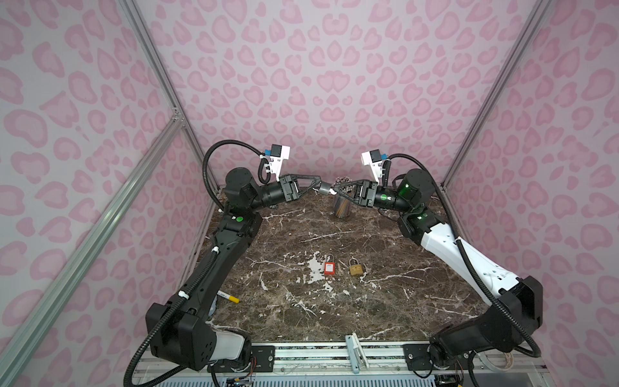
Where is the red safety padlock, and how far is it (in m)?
(330, 268), 0.926 m
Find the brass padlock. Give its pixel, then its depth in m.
(356, 269), 0.929 m
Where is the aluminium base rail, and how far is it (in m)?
(322, 364), 0.744 m
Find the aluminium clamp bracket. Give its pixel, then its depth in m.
(357, 359), 0.727 m
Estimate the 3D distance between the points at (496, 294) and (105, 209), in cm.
91.6
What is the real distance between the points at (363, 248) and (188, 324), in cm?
72.6
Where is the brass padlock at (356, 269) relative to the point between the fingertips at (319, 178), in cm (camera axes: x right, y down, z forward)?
14.2, 31.3, 30.4
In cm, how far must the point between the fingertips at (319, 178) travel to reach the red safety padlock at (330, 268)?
43.4
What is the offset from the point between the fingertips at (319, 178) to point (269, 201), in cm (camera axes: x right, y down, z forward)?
-12.3, 6.0, -3.4
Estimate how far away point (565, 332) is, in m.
0.680
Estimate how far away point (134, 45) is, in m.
0.739
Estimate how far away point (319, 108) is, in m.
0.959
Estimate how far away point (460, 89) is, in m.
0.906
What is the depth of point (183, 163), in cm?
100.7
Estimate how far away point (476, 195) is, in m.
1.052
